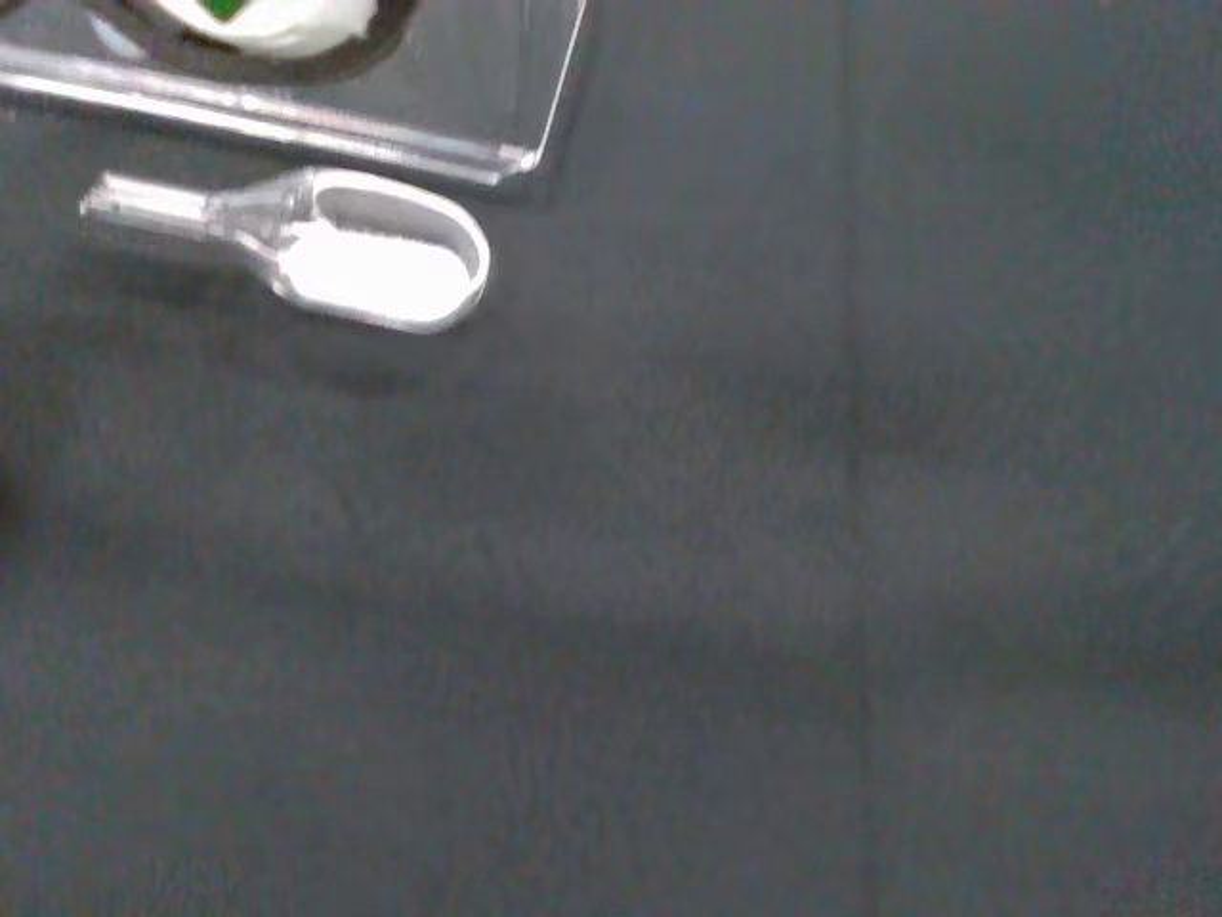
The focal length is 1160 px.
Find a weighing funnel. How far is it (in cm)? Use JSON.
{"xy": [365, 258], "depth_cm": 30.2}
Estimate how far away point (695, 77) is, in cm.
36.9
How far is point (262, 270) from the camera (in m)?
0.300
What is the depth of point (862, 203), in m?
0.348
